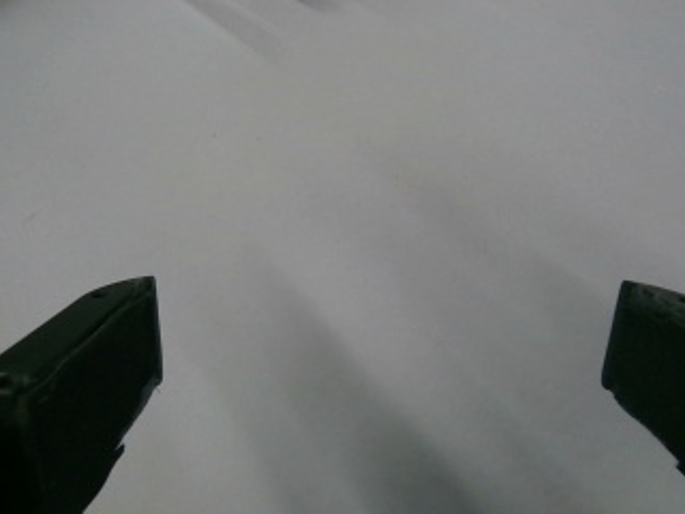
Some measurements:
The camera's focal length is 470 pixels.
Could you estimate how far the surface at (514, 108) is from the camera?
Depth: 18.5 cm.
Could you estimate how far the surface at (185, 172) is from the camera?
Depth: 20.4 cm.
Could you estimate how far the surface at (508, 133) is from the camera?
Depth: 17.9 cm.
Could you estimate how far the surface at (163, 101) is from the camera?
Depth: 23.1 cm.
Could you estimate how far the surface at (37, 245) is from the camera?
Depth: 20.1 cm.
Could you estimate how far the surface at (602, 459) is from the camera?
Depth: 12.2 cm.
